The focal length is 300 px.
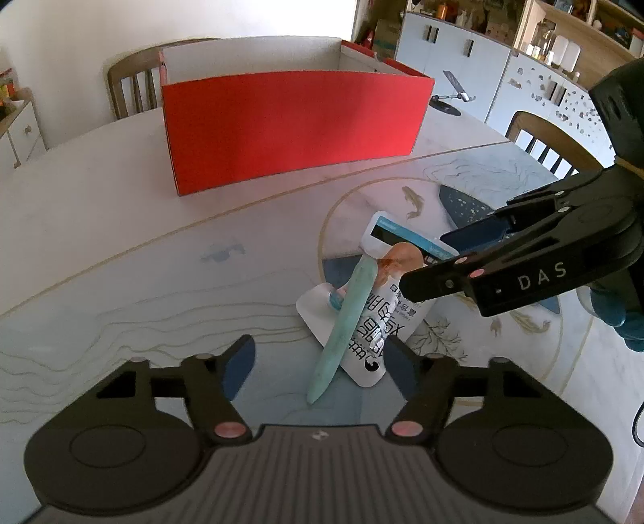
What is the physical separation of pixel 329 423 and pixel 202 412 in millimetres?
104

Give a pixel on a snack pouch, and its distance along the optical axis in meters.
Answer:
(387, 318), 0.173 meters

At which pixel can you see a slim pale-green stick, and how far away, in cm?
(347, 318), 16.5 cm

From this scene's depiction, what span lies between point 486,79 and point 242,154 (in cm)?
209.2

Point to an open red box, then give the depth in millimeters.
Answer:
(293, 124), 237 millimeters

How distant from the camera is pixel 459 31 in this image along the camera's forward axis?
144.3 centimetres

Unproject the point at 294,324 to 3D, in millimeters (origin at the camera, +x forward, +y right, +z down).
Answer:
(183, -14, 36)

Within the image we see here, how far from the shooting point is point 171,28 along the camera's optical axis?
637 millimetres

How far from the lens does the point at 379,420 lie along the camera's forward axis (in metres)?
0.150

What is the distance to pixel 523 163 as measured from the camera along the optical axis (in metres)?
0.408

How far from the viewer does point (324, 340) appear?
17.2 centimetres

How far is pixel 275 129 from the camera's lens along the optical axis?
0.233 m

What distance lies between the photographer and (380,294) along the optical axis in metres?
0.177

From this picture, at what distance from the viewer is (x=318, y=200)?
0.257 metres

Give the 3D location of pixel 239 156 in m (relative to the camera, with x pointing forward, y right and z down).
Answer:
(0.239, -0.066, -0.093)

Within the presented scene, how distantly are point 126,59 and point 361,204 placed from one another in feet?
2.948

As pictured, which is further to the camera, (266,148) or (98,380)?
(266,148)

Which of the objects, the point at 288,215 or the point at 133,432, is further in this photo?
the point at 288,215

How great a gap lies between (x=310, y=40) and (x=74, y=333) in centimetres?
44.1

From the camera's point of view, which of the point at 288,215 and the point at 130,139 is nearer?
the point at 288,215
